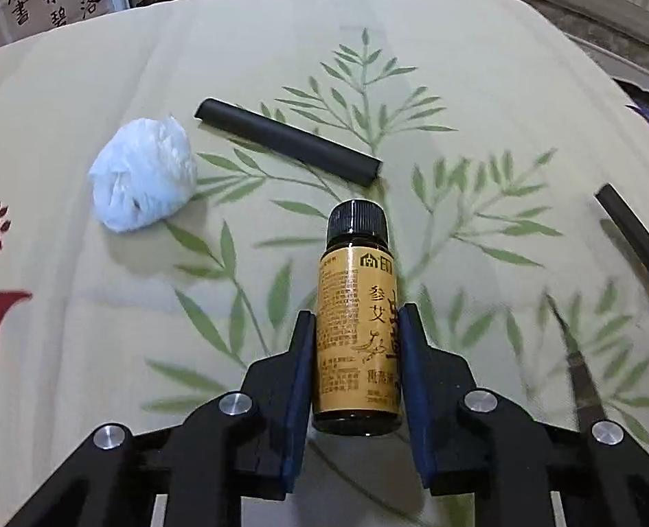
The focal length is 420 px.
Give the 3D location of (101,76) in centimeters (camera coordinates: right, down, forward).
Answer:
(-14.5, -11.4, 22.2)

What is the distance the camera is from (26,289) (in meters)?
0.140

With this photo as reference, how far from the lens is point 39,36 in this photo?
0.269m

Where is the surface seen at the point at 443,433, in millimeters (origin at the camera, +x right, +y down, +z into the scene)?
(22, 33, 73)

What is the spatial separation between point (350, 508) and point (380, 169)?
13.0cm

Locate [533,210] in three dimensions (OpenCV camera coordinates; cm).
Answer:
(9.1, -2.2, 16.5)

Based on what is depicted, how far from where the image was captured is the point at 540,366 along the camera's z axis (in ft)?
0.420

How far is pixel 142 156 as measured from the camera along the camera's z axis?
0.137m

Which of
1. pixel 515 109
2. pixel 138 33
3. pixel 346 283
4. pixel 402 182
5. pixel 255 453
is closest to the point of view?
pixel 255 453

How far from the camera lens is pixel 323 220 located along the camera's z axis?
0.162m

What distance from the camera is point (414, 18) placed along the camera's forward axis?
0.264m

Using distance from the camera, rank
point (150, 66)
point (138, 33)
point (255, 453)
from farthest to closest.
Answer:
point (138, 33)
point (150, 66)
point (255, 453)

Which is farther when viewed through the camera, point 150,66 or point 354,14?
point 354,14

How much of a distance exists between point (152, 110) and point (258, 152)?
7.3cm

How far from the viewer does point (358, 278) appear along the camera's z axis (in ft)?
0.372

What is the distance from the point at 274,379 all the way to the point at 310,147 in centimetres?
11.2

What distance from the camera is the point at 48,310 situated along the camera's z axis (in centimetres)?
13.6

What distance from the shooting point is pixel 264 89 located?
0.210m

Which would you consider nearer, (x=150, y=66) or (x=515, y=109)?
(x=515, y=109)

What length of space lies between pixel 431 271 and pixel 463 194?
4.3cm

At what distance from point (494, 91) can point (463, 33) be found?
0.076 metres

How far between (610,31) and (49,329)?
173.4 cm

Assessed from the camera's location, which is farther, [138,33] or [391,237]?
[138,33]
